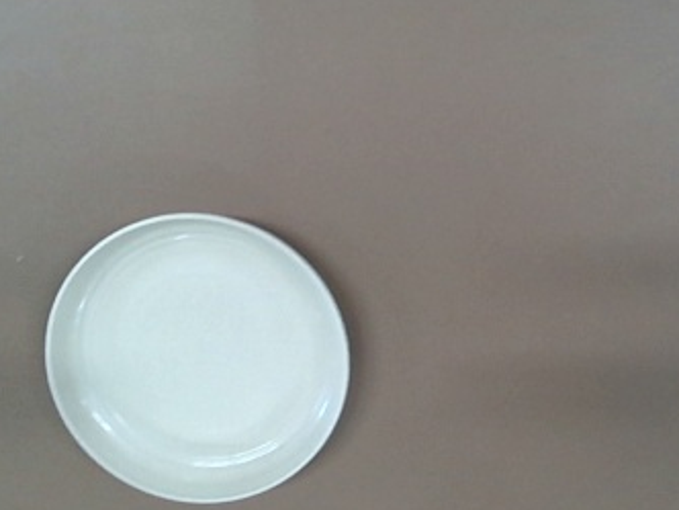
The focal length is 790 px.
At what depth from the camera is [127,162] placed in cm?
52.3

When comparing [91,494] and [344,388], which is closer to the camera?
[344,388]

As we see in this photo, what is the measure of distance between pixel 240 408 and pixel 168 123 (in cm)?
19.8

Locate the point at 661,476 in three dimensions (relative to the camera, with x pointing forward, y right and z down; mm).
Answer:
(546, 228, 156)

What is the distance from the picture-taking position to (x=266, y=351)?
0.540 meters

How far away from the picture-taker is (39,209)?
533mm

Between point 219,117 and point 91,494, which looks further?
point 91,494

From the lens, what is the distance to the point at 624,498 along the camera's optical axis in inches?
21.71

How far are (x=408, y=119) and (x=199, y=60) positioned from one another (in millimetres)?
138

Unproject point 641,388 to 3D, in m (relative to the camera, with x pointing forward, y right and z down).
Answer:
(0.534, 0.208, 0.092)

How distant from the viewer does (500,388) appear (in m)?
0.540

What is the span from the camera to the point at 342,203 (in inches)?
20.49

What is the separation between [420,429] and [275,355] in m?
0.114

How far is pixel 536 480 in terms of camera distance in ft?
1.813

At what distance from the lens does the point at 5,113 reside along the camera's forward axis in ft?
1.711

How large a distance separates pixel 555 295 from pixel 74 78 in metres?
0.344

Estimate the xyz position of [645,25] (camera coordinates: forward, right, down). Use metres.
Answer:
(0.486, 0.192, -0.144)

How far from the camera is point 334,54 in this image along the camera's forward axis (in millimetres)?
501

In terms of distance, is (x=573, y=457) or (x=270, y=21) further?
(x=573, y=457)

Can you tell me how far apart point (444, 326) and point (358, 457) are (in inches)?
4.44

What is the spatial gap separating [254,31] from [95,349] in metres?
0.237
